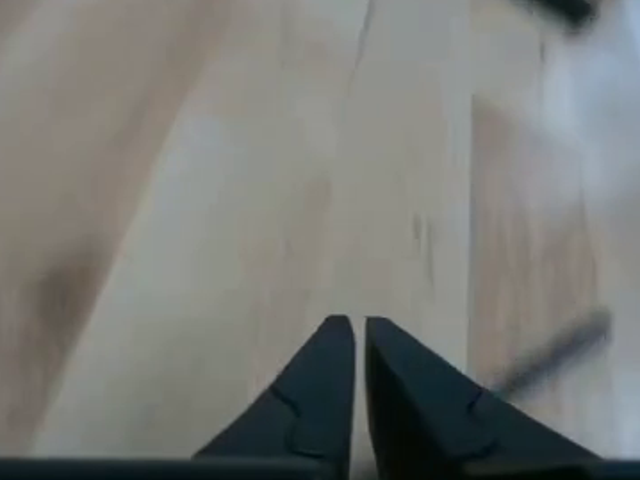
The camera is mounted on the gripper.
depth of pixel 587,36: 0.27 metres
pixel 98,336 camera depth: 0.12 metres
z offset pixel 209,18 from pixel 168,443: 0.07 metres
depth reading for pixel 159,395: 0.12 metres
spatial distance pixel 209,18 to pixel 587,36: 0.18 metres
